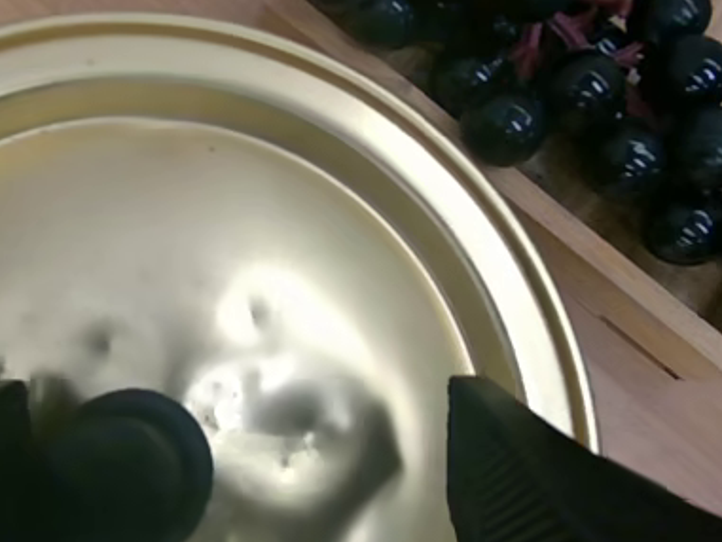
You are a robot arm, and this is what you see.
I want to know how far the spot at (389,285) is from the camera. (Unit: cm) 14.3 cm
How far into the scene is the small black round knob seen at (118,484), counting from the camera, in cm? 11.4 cm
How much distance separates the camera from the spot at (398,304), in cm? 14.3 cm
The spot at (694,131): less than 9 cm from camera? No
